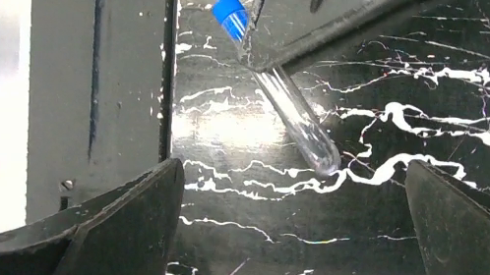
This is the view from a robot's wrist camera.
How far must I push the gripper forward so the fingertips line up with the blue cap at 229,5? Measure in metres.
0.056 metres
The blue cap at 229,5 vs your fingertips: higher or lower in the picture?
Higher
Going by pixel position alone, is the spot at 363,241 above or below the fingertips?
Below
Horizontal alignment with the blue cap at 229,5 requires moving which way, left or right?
Left
